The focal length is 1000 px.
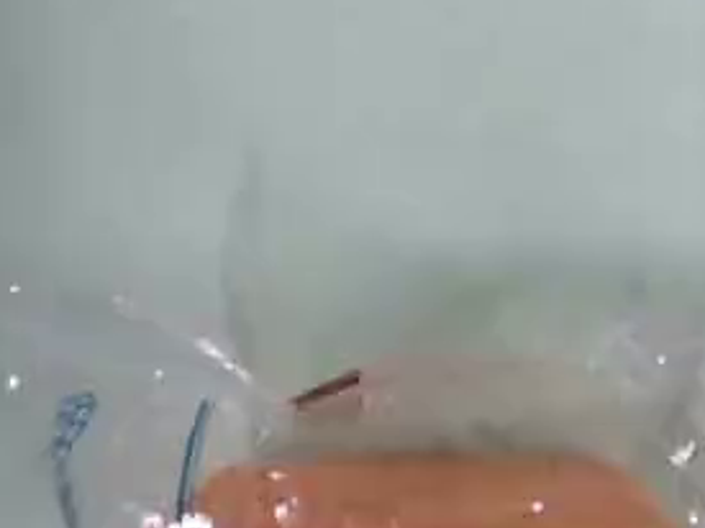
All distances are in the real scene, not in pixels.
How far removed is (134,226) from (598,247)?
78 millimetres

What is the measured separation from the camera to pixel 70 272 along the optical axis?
176 millimetres

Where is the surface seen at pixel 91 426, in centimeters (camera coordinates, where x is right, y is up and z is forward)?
(-4.4, -2.8, 17.8)

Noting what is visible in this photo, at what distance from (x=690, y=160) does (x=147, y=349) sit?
3.79 inches

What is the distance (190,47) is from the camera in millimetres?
168

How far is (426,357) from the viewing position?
0.543ft

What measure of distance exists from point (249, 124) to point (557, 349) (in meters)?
0.06

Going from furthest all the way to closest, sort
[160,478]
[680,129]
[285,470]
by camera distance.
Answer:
[160,478]
[680,129]
[285,470]

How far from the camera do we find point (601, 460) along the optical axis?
159mm

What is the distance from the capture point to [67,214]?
6.89 inches

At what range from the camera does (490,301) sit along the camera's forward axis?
0.16 meters

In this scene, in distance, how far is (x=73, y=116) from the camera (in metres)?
0.17

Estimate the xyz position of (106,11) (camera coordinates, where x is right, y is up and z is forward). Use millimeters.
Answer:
(-40, 41, 170)

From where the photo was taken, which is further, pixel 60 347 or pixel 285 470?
pixel 60 347

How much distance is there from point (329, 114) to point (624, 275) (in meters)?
0.06

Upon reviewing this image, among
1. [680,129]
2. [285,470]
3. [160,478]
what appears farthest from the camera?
[160,478]

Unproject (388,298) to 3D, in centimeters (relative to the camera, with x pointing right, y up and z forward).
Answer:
(0.6, -0.6, 16.6)

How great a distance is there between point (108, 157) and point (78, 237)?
15 millimetres

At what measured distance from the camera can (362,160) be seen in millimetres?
165

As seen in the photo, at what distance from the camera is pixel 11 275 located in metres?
0.18

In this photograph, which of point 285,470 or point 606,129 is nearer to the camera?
point 285,470

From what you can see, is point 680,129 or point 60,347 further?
point 60,347
